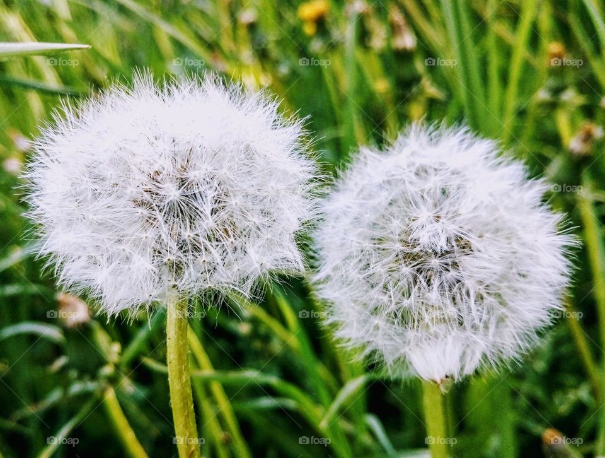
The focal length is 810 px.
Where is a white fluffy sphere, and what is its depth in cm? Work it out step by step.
Pixel: (169, 190)
Edges: (31, 205), (313, 178)
Size in pixels = sqrt((313 - 31)^2 + (205 - 178)^2) = 283 px
Physical size ≈ 4.8 cm
Distance = focal length * physical size / size in pixels = 810 * 4.8 / 283 = 13.7 cm
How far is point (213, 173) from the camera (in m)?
0.136
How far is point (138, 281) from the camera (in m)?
0.133
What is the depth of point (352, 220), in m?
0.154
